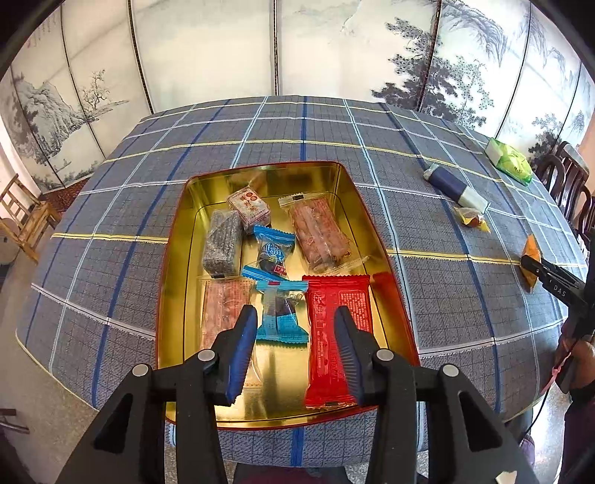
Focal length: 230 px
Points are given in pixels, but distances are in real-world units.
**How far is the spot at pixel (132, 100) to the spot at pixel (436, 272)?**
My estimate is 108.0 centimetres.

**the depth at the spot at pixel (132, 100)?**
It's roughly 58.0 centimetres from the lens.

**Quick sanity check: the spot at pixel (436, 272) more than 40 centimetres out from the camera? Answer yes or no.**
no

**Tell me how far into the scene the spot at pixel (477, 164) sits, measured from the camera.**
Approximately 36.9 centimetres.

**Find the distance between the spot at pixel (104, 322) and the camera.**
Its depth is about 17.5 centimetres.

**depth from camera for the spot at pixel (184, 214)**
It's about 21.0 centimetres away.

